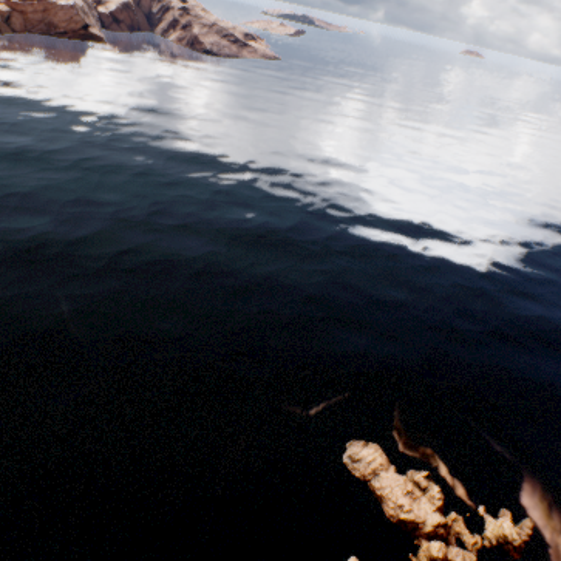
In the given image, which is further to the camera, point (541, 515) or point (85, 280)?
point (85, 280)

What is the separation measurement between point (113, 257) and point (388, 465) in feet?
82.1

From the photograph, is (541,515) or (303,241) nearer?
(541,515)

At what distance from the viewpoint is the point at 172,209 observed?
4763cm

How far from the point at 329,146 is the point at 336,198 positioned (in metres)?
21.5

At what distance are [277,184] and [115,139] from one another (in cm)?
2130

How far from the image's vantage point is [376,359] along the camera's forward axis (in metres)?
34.8

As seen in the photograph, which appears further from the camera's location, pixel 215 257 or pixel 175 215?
pixel 175 215

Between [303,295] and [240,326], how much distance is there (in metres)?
7.04

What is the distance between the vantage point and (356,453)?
27.2 metres

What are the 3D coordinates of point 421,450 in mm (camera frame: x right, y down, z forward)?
(7925, 9528, 28890)

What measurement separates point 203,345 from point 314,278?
13328 millimetres

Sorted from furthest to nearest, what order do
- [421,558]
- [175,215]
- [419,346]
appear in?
[175,215], [419,346], [421,558]

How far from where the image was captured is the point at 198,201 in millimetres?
50243

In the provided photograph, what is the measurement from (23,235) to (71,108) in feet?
119

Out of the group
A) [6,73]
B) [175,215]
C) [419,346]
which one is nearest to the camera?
[419,346]

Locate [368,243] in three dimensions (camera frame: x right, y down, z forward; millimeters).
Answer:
(8843, -3870, 50023)

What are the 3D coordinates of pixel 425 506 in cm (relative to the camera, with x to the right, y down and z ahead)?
(706, 1093, 2510)

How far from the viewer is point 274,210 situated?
52.1m

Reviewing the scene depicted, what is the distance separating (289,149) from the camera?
71.3 m

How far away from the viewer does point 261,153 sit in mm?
67100

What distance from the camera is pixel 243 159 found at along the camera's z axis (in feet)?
208

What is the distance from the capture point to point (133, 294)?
116 ft
